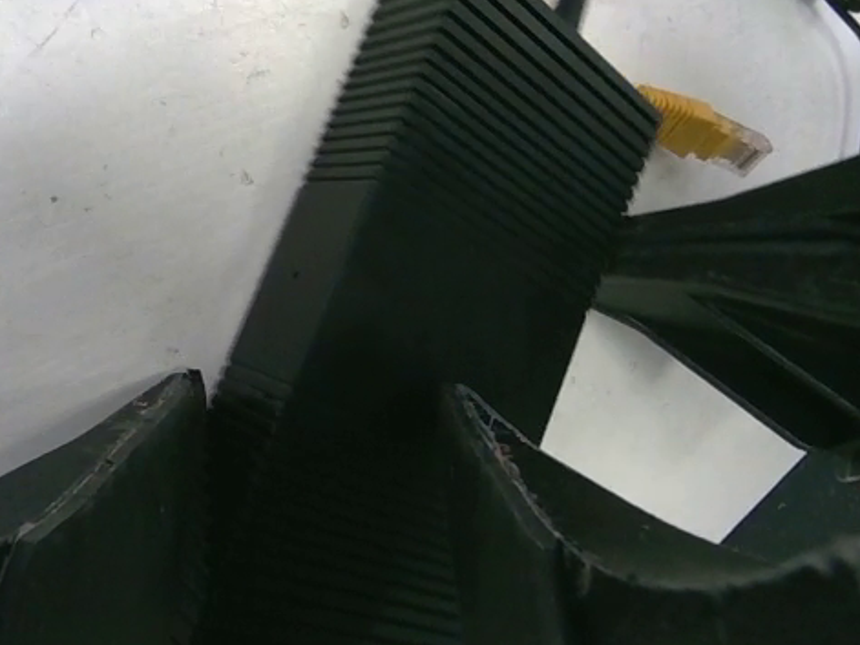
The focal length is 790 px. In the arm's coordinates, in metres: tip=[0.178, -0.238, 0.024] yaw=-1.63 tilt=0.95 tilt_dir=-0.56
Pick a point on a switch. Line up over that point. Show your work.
Switch: at (453, 203)
Spot straight below the gripper: (317, 395)
Offset right in the image ≈ 0.024 m
Offset up in the image ≈ 0.036 m
Image right, in the arm's axes = (cos(yaw), sin(yaw)) = (cos(-1.63), sin(-1.63)) = (-0.059, -0.998)
Image up, in the arm's axes = (-sin(yaw), cos(yaw)) = (0.998, -0.059)
Move = offset right × image right + offset up × image up = 0.024 × (-0.059, -0.998) + 0.036 × (0.998, -0.059) = (0.035, -0.026) m
Target = tip + move = (0.178, -0.238) + (0.035, -0.026) = (0.213, -0.264) m
Distance to move = √(0.035² + (-0.026)²) = 0.044 m
Already lined up (within 0.02 m)? 0.044 ≥ 0.02, so no
